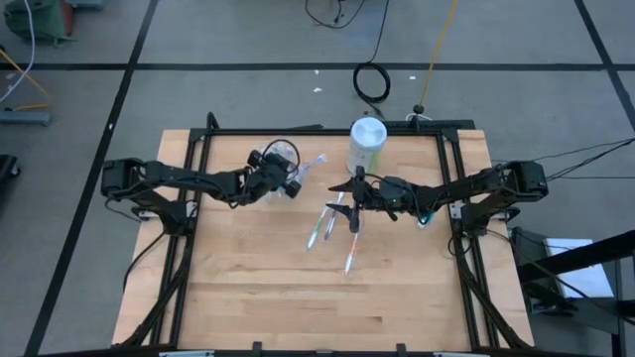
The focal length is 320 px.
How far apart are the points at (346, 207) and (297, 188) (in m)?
0.165
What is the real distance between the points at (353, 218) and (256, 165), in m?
0.333
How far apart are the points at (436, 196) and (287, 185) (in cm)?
40.4
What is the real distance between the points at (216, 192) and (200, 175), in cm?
5.8
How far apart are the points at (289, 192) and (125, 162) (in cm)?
41.8
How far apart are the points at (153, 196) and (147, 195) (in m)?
0.027
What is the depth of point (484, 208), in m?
0.840
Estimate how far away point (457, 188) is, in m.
0.742
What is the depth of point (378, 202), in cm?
82.5
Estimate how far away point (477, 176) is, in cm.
71.2
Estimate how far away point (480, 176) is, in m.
0.706
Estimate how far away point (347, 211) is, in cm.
82.9
